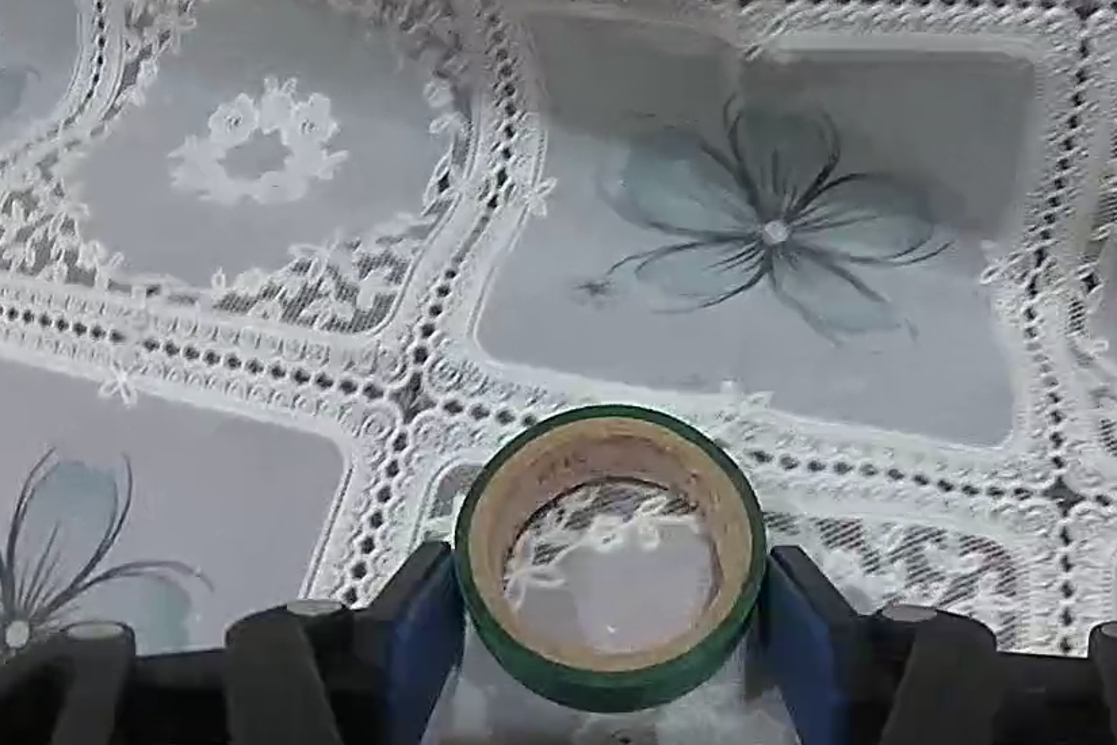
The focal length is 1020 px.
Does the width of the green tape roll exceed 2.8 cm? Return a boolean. True
